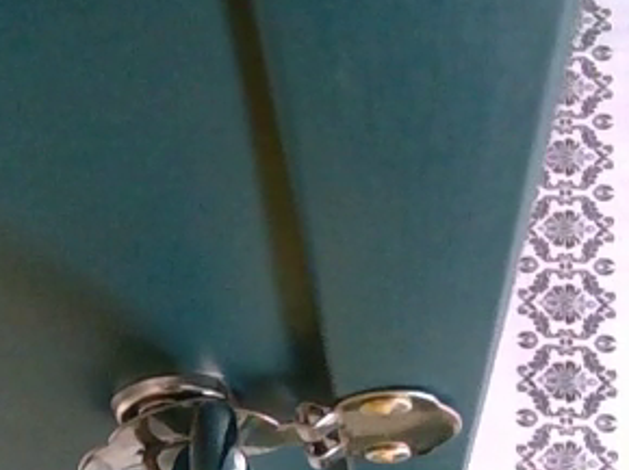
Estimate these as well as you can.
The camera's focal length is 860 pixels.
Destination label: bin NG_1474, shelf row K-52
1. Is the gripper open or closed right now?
I can't tell, because no gripper is clearly visible.
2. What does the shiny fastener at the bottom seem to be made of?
Polished metal
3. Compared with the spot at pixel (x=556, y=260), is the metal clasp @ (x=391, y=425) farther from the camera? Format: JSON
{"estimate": false}
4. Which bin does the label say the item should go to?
NG_1474
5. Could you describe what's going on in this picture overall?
It's a close view of a smooth teal surface split by a dark brownish gap, with shiny hinged hardware near the bottom. Down the right side is a pale background with an ornate floral pattern in greyish purple.
